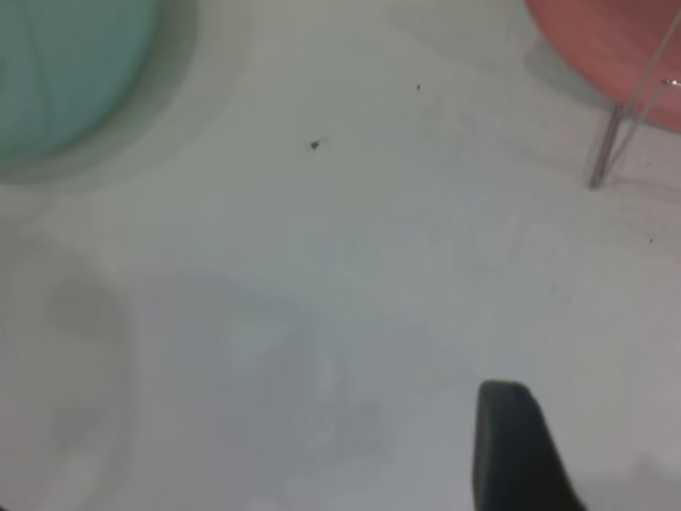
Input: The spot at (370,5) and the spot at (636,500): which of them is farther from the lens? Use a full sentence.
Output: As for the spot at (370,5) and the spot at (636,500), the farther away is the spot at (370,5).
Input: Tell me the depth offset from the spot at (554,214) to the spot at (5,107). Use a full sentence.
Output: The additional distance from the camera to the spot at (5,107), beyond the spot at (554,214), is 7.0 centimetres.
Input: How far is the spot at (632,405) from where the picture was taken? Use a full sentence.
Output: Along the camera's viewing axis, the spot at (632,405) is 33.8 centimetres out.
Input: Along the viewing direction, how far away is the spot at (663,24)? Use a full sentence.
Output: Seen from the camera, the spot at (663,24) lies at a depth of 35.2 centimetres.
